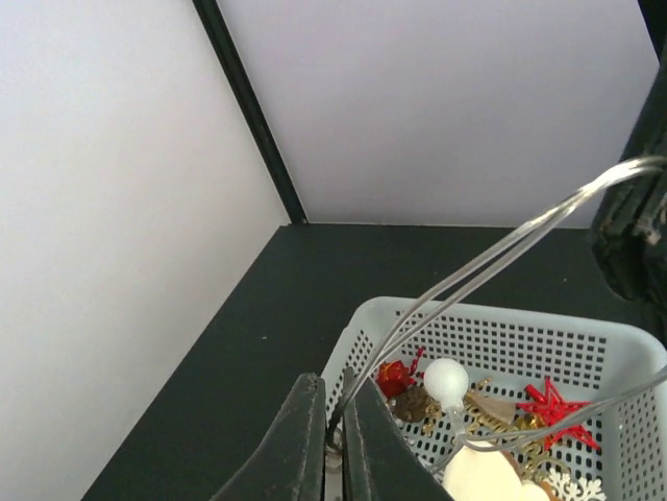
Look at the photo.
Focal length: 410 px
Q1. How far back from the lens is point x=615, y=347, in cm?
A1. 44.4 cm

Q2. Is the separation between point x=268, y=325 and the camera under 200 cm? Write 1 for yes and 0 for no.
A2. 1

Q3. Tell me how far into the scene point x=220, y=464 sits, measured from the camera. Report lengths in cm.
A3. 56.7 cm

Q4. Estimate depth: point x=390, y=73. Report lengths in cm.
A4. 70.4 cm

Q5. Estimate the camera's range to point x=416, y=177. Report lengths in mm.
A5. 828 mm

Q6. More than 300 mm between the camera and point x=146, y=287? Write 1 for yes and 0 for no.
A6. 1

